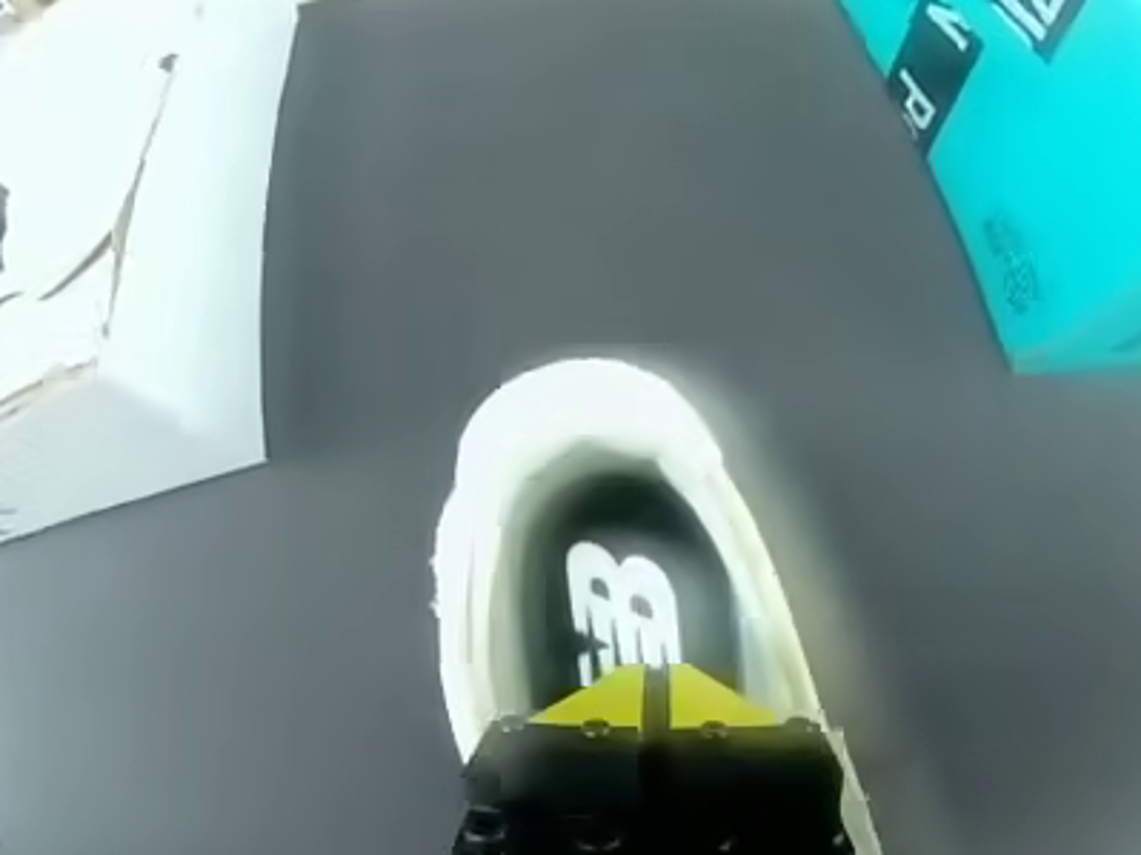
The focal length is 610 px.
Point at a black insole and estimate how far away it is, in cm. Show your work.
Position in the image: (621, 564)
Endpoints: (528, 596), (724, 573)
Apparent size = sqrt((724 - 528)^2 + (596 - 573)^2) = 197 px
Real size ≈ 5.1 cm
Distance from the camera = focal length * real size / apparent size = 610 * 5.1 / 197 = 15.8 cm
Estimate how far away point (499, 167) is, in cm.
23.9
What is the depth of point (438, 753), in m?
0.182
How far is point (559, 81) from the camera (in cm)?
25.6
